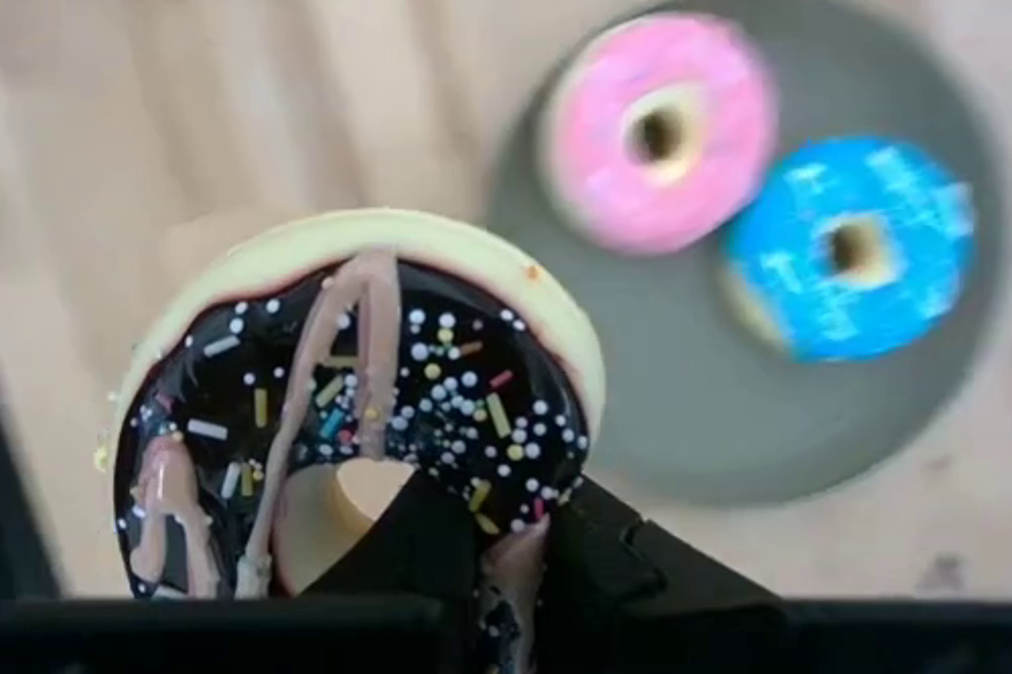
If the robot picked up the blue donut at (848, 254), would it need to carry it left or right to reach the pink donut at (662, 112)? Return JSON.
=> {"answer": "left"}
What camera-frame translation would place the blue donut at (848, 254) exactly where the round grey plate at (739, 427) is (left/right, up/down, forward/back)? (Unit: cm) Count right and up and forward as positive. Return JSON.
=> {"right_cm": -2.6, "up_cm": -6.5, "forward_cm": 2.9}
Robot gripper fingers open to 6 cm: is the blue donut at (848, 254) narrow enough to fit between them? Return JSON.
=> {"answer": false}
Is the pink donut at (662, 112) narrow enough to be grasped by fingers that can open only to 3.5 cm? Return JSON.
=> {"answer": false}
In this photo, would you say the pink donut at (662, 112) is down or up from the round grey plate at (739, 427)? Return JSON.
=> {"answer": "up"}
